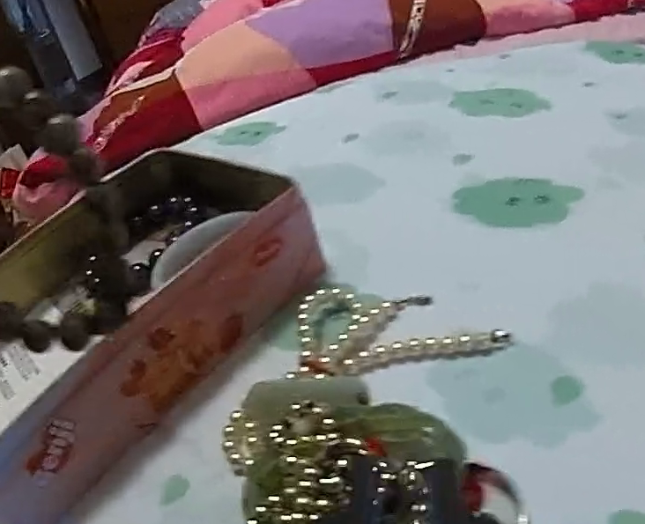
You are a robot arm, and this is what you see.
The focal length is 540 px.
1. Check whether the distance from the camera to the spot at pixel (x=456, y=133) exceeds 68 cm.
no
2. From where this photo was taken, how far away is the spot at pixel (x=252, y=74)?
Approximately 90.0 cm.
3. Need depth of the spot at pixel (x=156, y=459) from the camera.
It's roughly 19.8 cm from the lens.
